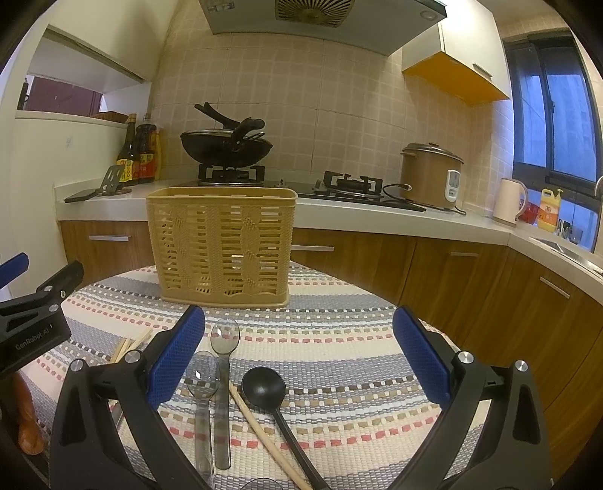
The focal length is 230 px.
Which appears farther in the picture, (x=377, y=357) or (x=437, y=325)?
(x=437, y=325)

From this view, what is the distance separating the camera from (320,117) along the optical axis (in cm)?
92.6

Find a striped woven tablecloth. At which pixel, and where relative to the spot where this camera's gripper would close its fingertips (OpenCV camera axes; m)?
[339, 358], offset (0.041, 0.084, 0.094)

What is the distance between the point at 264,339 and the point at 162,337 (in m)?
0.18

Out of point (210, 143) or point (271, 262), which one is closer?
point (271, 262)

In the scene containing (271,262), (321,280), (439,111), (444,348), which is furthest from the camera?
(439,111)

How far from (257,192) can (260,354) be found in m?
0.21

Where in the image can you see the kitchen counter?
[358, 215]

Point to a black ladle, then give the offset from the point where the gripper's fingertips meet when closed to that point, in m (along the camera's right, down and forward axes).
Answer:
(264,385), offset (-0.032, 0.081, 0.039)

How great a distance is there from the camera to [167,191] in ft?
0.91

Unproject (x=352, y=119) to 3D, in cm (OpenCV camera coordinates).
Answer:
(24.3, -58.4, 94.4)

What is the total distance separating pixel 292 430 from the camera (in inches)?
5.60

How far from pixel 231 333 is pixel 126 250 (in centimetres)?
40.5

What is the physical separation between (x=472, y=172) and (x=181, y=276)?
4.871 ft

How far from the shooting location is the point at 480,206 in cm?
101.2

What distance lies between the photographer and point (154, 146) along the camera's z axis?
746mm

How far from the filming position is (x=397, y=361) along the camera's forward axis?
0.714 feet

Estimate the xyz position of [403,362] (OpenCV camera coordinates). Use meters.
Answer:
(0.114, 0.130, 0.216)

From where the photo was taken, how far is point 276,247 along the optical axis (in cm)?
27.2

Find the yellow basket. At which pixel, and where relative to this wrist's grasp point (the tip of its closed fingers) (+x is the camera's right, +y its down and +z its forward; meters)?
(222, 245), offset (-0.090, -0.037, 0.127)

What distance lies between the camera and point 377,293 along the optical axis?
58.3 cm
